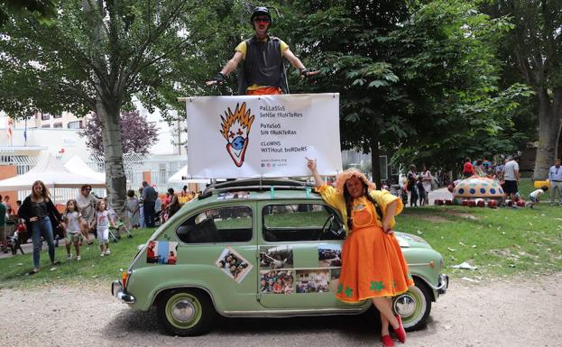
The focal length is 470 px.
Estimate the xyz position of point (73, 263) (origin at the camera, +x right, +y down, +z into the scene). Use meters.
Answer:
(-4.22, 1.83, 9.51)

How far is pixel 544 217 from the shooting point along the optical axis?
1309 centimetres

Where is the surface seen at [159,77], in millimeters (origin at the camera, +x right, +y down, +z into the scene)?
(-3630, -2850, 13938)

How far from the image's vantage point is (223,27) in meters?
12.8

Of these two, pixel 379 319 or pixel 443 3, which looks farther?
pixel 443 3

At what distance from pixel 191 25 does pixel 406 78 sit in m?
6.01

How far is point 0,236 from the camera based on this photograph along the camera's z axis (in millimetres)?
13891

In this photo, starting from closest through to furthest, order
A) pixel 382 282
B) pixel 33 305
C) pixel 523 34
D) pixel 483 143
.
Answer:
pixel 382 282 < pixel 33 305 < pixel 523 34 < pixel 483 143

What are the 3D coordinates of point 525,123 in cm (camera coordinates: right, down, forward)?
(1758, -357, 3362)

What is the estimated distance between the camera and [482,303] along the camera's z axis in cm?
632

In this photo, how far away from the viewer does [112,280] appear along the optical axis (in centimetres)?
815

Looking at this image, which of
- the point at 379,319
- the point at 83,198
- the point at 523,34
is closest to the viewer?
the point at 379,319

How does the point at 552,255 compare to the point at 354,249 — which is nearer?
the point at 354,249

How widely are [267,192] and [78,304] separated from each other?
3.63 m

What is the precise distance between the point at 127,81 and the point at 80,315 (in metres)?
8.84

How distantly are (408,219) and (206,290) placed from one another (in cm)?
808

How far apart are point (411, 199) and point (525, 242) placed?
961 centimetres

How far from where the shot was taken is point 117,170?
13.7 metres

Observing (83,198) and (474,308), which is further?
(83,198)

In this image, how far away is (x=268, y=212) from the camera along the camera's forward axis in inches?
203

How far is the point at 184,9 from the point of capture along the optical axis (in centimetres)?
1210

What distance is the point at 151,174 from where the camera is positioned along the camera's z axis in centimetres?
2672

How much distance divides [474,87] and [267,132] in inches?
412
